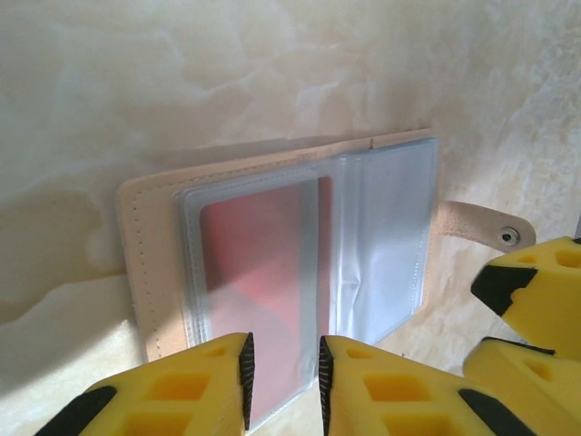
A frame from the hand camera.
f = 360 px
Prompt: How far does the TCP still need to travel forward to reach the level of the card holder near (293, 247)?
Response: Approx. 1.7 inches

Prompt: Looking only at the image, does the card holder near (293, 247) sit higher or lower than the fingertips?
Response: Higher

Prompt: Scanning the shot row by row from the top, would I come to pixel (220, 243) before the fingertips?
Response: Yes

